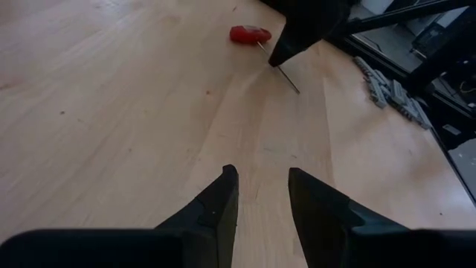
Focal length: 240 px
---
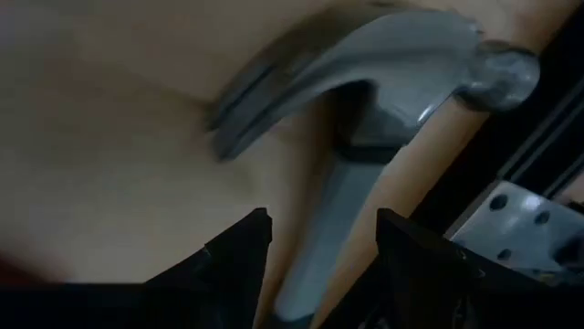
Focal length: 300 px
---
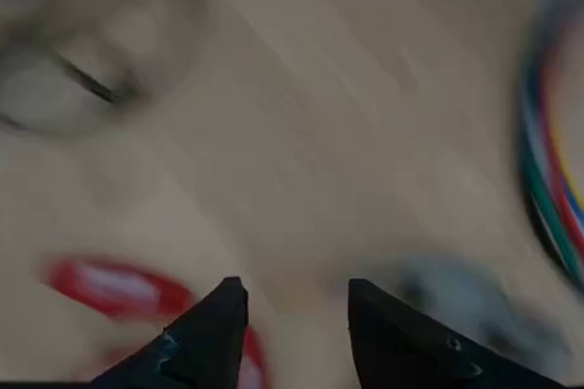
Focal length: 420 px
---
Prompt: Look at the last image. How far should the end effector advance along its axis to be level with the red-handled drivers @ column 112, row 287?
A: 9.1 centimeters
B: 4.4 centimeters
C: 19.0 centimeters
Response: A: 9.1 centimeters

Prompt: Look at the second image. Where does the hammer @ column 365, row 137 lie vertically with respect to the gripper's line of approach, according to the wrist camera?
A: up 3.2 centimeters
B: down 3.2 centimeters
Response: A: up 3.2 centimeters

